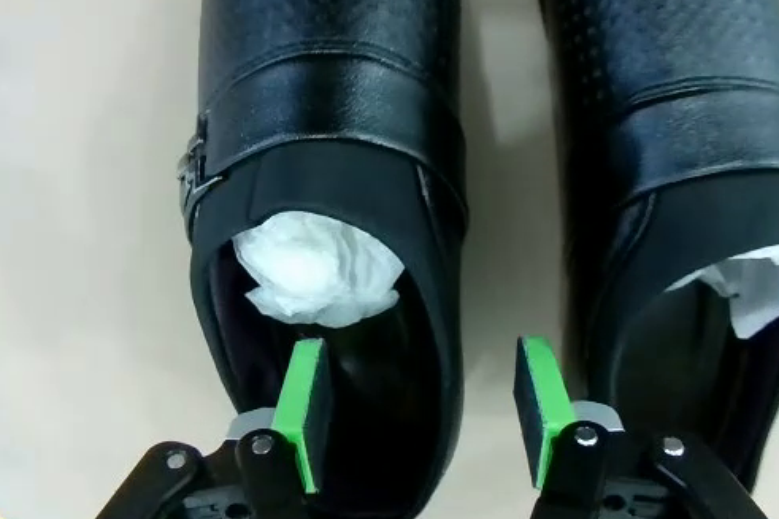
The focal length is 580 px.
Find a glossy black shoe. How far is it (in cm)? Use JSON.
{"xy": [329, 118], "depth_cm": 12.7}
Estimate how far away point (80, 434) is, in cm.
26.6
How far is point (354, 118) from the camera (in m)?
0.128
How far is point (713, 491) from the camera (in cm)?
8.2
